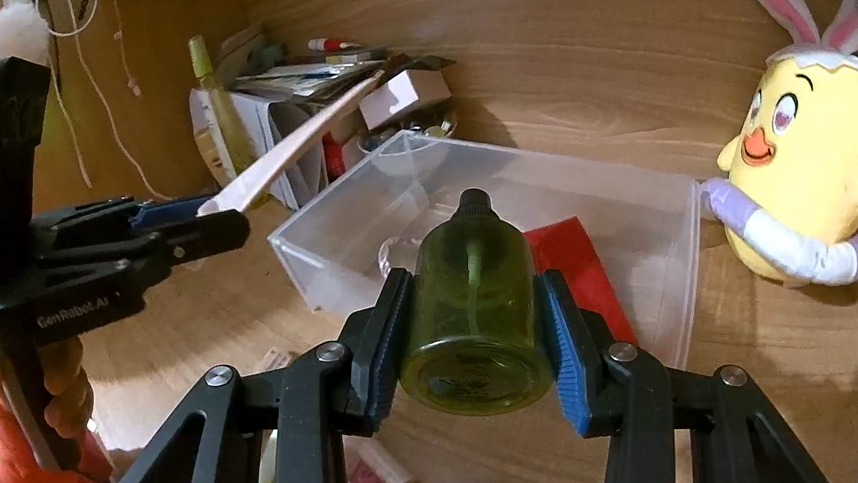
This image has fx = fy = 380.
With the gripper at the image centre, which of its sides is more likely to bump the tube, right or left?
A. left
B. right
A. left
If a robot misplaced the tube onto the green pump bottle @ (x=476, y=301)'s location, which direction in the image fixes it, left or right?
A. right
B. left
B. left
